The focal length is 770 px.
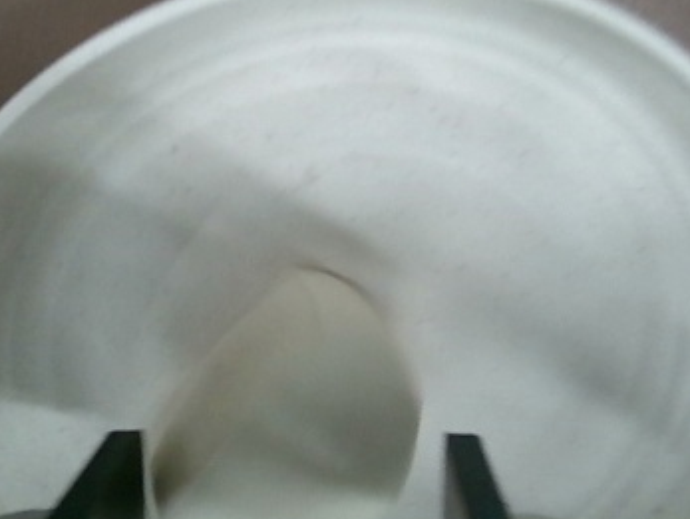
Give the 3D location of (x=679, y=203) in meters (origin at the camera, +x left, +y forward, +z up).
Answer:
(-0.071, 0.164, 0.012)

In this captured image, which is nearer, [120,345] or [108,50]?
[108,50]

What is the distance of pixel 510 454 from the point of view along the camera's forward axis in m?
0.197

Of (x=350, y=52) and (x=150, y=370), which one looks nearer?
(x=350, y=52)

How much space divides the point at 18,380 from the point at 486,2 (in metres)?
0.126

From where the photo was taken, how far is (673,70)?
0.146 metres

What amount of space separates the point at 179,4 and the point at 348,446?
0.089m

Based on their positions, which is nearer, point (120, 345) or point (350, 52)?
point (350, 52)

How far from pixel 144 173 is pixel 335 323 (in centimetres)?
5.0

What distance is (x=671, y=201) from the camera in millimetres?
164

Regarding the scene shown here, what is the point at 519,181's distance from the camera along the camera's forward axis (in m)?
0.164

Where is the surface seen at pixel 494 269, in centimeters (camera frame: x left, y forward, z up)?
(-3.3, 17.4, -0.2)

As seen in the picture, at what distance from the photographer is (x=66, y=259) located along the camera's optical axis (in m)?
0.160

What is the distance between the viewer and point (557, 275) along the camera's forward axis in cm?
17.5

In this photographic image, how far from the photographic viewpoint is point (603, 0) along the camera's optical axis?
15.7cm

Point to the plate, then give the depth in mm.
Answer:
[593, 219], 168 mm

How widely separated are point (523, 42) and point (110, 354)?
11.1 cm

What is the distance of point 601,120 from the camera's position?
15.5 centimetres
